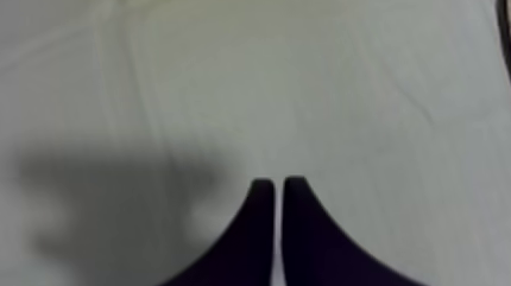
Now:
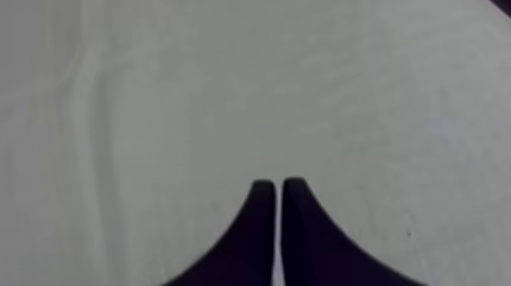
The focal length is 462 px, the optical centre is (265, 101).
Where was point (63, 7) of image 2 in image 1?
[133, 142]
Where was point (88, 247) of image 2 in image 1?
out of view
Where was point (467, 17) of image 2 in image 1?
out of view
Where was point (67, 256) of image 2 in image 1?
out of view
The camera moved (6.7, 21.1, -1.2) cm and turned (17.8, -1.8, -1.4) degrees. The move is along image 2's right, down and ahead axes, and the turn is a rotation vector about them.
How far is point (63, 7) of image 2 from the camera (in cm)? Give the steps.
Same point in image 1: (133, 142)
Lens distortion: too large to triangulate
Depth ≈ 33.9 cm
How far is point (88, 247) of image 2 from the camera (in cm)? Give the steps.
Same point in image 1: out of view, so can't triangulate
Depth ≈ 24.6 cm
